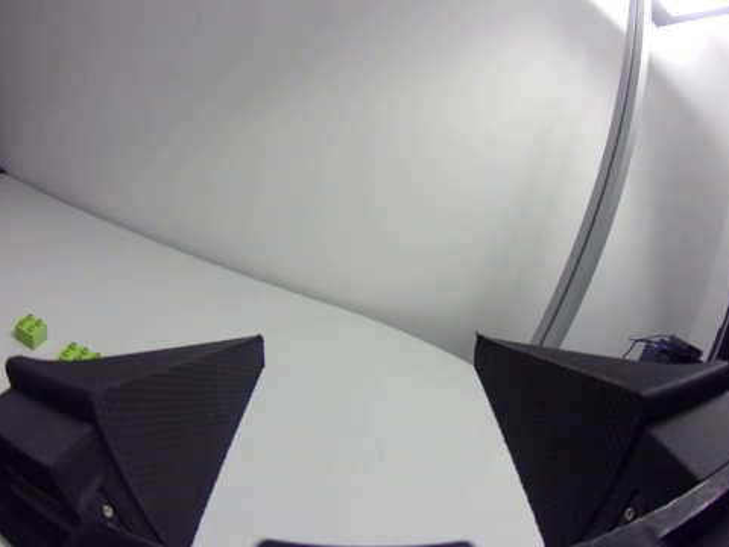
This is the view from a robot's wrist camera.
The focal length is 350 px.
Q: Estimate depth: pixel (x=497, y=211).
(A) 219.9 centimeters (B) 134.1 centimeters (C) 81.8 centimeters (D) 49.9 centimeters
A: (C) 81.8 centimeters
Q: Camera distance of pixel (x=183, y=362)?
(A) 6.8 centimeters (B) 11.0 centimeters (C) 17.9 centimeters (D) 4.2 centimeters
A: (A) 6.8 centimeters
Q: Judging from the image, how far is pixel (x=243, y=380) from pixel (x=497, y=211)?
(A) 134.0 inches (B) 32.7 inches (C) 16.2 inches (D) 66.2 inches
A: (B) 32.7 inches
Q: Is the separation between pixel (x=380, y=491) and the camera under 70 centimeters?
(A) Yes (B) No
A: (A) Yes
